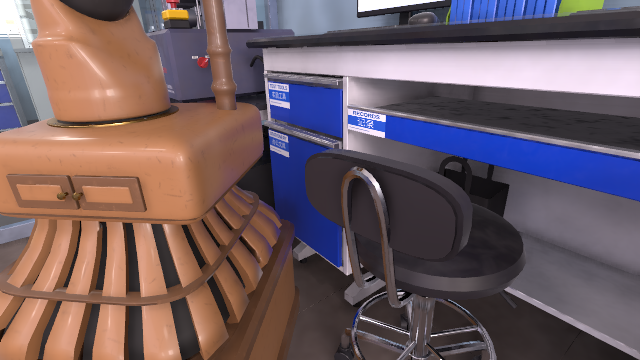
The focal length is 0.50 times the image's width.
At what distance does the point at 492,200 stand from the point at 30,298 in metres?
1.040

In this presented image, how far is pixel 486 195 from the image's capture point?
105.2cm

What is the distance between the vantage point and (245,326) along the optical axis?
61.5 centimetres

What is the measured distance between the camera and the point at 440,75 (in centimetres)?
58.3

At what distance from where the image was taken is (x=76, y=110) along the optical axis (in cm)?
51.8

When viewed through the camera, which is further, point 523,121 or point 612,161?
point 523,121

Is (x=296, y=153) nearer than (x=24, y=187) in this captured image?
No

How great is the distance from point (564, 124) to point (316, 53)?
0.561m

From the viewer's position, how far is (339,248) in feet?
3.150

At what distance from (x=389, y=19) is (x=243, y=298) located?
127.9 centimetres

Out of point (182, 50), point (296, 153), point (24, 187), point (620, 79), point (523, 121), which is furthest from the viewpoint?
point (182, 50)

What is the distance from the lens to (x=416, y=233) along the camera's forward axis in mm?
424

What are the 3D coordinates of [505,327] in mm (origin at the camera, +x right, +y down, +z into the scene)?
(572, 455, 1016)

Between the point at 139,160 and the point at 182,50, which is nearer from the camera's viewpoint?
the point at 139,160

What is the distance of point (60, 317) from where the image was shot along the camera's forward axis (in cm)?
52.1

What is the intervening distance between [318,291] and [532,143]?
0.895m

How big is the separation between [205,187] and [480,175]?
101.6 centimetres

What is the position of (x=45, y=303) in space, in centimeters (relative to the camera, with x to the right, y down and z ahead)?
(-44.3, 19.9, 53.2)

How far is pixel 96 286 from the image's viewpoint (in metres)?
0.549

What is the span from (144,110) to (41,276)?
0.325 metres

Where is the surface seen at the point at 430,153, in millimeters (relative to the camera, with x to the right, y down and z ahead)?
(360, -86, 1073)

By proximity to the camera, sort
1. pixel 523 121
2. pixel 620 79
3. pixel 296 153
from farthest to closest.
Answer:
pixel 296 153
pixel 523 121
pixel 620 79

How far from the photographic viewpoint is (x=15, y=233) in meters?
1.573
